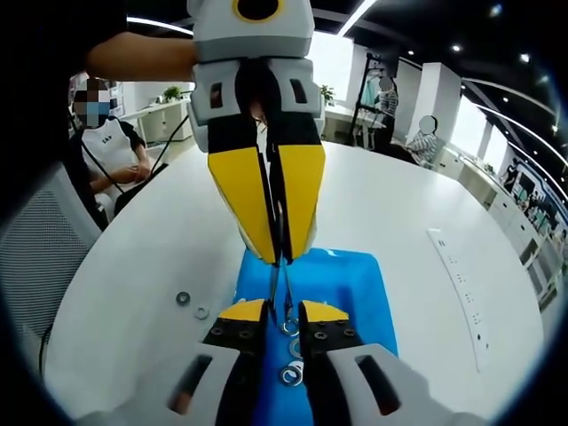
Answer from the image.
The surface at (217, 273) vs the surface at (174, 128), which is nearer the lens?
=> the surface at (217, 273)
Could you figure out which of the surface at (422, 171) and the surface at (306, 142) is farther away?
=> the surface at (422, 171)
how far is the surface at (306, 142) from the surface at (174, 128) in real life
Report lengths in centimetres.
=> approximately 355 centimetres
